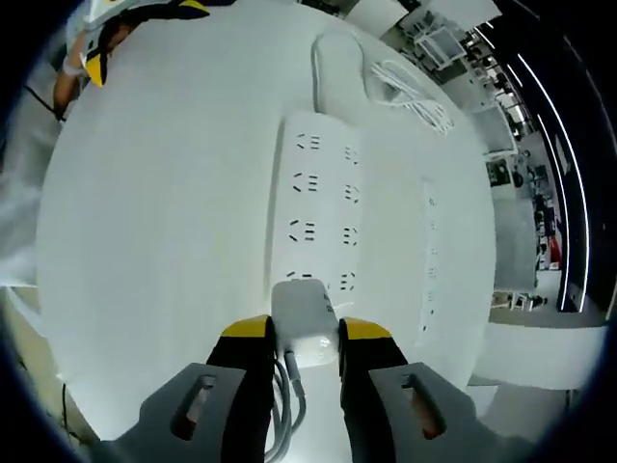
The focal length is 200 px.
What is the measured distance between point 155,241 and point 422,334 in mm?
410

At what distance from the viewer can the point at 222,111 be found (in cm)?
17.7

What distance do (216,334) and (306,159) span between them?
186mm

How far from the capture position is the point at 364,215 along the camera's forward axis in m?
0.24

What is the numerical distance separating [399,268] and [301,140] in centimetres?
21.1

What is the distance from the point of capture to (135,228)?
0.14 meters

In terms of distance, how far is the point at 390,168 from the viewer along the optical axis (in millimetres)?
274

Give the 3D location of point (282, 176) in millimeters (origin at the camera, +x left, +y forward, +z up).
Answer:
(23, 184, 52)

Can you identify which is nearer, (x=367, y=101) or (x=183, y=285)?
(x=183, y=285)

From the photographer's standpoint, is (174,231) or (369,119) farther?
(369,119)

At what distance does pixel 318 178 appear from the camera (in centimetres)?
18.5

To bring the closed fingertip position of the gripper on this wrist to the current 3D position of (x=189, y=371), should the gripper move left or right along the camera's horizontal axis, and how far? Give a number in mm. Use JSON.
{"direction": "left", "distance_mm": 56}

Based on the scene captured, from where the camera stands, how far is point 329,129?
0.20 m

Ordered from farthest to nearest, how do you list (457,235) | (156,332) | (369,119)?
(457,235) → (369,119) → (156,332)

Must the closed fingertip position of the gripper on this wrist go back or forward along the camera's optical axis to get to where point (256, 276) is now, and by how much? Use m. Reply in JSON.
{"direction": "forward", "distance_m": 0.055}

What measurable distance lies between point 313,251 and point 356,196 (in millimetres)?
77

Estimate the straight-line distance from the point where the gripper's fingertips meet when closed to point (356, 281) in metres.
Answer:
0.08

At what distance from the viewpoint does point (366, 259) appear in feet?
0.78

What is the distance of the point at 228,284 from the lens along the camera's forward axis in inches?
6.71

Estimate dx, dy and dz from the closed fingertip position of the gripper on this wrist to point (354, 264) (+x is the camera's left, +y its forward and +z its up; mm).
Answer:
(-35, 70, 22)

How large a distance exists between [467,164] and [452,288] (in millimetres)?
381

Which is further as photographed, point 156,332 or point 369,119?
point 369,119

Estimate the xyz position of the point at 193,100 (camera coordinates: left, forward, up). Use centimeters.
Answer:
(12.5, 16.2, 14.3)

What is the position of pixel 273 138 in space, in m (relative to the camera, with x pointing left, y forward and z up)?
(0.037, 0.200, 0.100)

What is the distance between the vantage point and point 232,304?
0.17m

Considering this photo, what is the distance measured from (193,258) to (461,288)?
521mm

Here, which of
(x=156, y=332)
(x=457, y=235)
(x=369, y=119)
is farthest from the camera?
(x=457, y=235)
